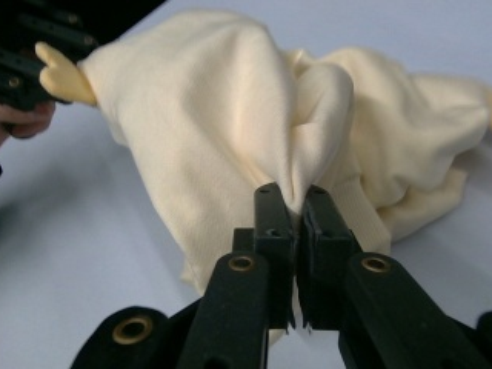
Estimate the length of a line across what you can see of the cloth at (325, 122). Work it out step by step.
Physical span ≈ 17.1 cm
Edge pixels: (137, 165), (485, 87)
Span in pixels = √((485 - 137)² + (165 - 87)²) = 357 px
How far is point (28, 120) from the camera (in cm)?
25.5
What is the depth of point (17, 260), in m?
0.308
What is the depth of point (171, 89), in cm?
13.5
